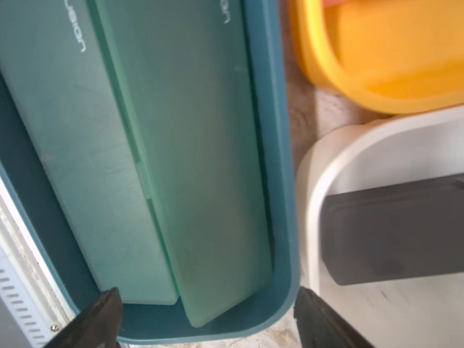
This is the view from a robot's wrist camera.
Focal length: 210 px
Left or right: which way must the jaws travel to line up with the white plastic tub at pixel 433,320? -> right
How far away from the fingertips is the dark teal plastic tub at pixel 152,324? Report lengths in cm. -> 10.7
The white plastic tub at pixel 433,320: still ahead of the fingertips after they advance 2 centimeters in the direction they face? True or false? -> True
Am I supposed to move up or down in my camera frame to point at the white plastic tub at pixel 433,320? -> down
